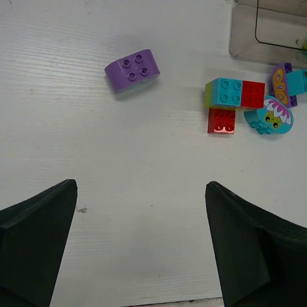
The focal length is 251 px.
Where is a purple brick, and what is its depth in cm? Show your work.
Pixel: (132, 70)
Edge pixels: (109, 80), (154, 61)
Apparent size = √((154 − 109)² + (80 − 61)²) = 49 px
Physical size ≈ 5.9 cm
Depth = focal length × physical size / apparent size = 251 × 5.9 / 49 = 30.2 cm
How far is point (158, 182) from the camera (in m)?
0.346
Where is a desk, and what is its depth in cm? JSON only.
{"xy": [43, 128], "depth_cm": 31.2}
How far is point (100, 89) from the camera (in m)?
0.323
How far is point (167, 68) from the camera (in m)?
0.340
